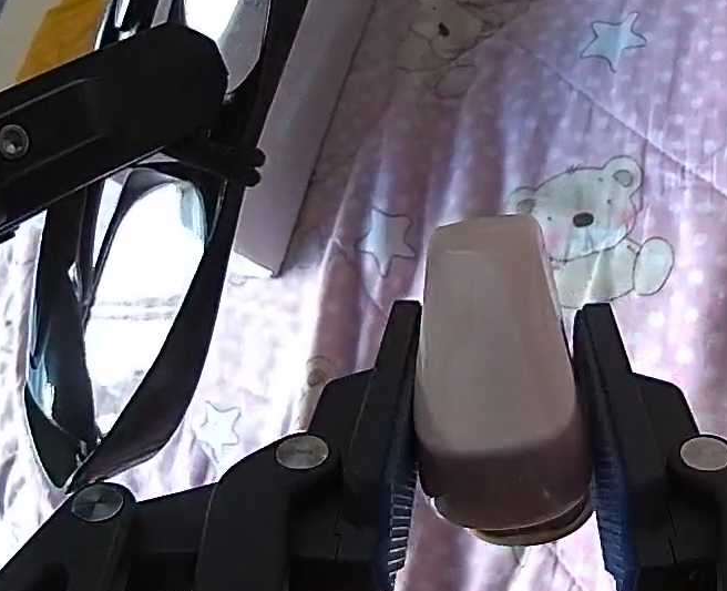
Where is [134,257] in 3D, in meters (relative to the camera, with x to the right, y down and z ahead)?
(-0.039, -0.005, 0.113)

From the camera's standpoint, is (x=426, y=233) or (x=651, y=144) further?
(x=426, y=233)

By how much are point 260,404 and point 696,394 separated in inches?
7.08

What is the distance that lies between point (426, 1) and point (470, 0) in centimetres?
2.6

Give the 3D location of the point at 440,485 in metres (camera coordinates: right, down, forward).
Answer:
(0.010, 0.026, 0.092)

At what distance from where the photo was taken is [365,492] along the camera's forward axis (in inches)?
3.15

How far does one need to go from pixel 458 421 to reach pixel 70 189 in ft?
0.217

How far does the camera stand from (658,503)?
2.85 inches

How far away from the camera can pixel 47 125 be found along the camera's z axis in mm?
92

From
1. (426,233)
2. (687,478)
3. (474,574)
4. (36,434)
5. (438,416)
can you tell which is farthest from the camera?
(426,233)

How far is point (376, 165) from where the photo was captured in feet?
0.956

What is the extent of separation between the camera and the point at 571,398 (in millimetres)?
92

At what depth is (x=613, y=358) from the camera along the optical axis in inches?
3.83

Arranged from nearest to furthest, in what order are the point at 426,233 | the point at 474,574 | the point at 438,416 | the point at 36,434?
the point at 438,416 < the point at 36,434 < the point at 474,574 < the point at 426,233

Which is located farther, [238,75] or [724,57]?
[724,57]

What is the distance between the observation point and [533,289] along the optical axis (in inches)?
4.25

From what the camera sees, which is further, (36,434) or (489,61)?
(489,61)

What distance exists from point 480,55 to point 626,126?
0.271 ft

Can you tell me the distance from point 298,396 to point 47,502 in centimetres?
19.6

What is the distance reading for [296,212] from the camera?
32.0 cm

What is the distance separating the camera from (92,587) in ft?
0.207

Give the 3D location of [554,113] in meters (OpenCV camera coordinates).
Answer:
(0.075, -0.071, 0.256)
